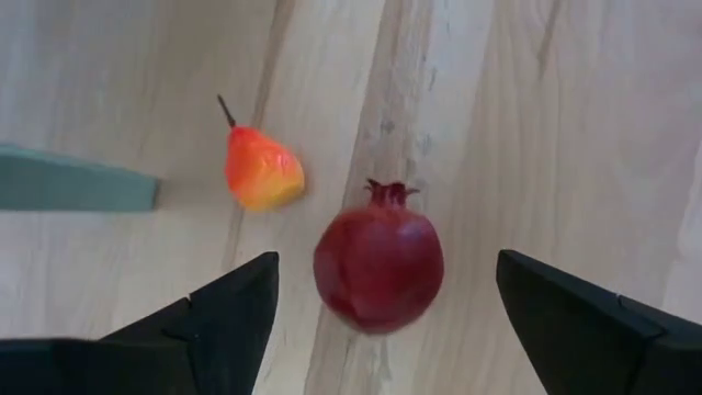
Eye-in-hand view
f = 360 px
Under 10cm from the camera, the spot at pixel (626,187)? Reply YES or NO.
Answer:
NO
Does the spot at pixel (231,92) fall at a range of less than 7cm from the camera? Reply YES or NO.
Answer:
NO
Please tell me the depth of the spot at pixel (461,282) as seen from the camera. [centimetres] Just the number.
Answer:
15.4
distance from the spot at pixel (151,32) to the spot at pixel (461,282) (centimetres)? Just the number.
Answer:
18.0
